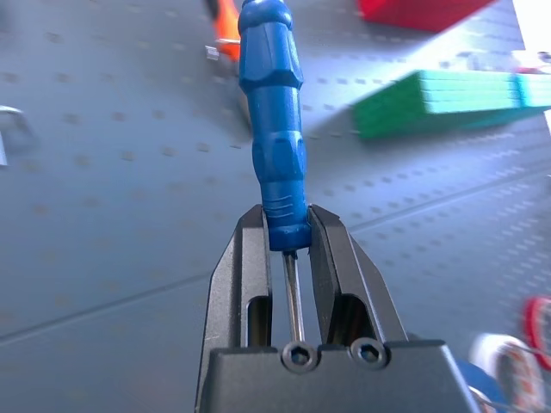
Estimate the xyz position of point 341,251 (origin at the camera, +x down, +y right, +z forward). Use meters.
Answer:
(0.012, 0.020, 0.099)

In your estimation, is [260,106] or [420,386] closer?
[420,386]

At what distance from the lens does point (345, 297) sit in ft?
0.279

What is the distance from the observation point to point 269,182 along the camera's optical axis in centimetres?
12.1

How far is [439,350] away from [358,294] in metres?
0.023

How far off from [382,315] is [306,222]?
2.00 inches

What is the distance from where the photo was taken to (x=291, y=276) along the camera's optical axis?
0.407 ft

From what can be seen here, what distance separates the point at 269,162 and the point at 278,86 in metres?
0.027

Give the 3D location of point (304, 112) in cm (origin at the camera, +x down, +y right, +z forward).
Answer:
(-10.2, 3.1, 35.4)

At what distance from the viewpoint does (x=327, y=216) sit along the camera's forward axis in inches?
4.62

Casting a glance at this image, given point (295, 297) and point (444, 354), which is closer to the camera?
point (444, 354)

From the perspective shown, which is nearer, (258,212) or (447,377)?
(447,377)

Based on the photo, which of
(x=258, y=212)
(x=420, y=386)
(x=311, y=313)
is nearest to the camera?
(x=420, y=386)

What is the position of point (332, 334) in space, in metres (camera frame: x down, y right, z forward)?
(0.034, 0.016, 0.092)

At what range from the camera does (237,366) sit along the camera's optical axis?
60 mm

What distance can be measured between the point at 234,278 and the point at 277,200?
40mm

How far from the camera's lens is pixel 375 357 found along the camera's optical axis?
0.214 feet

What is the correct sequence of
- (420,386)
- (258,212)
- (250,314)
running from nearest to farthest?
(420,386) → (250,314) → (258,212)

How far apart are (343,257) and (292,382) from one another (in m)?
0.045

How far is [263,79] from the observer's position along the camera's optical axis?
11.6 centimetres

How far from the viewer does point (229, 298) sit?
0.082 meters

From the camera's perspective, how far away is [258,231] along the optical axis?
0.106 meters

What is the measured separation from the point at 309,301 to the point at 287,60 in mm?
254
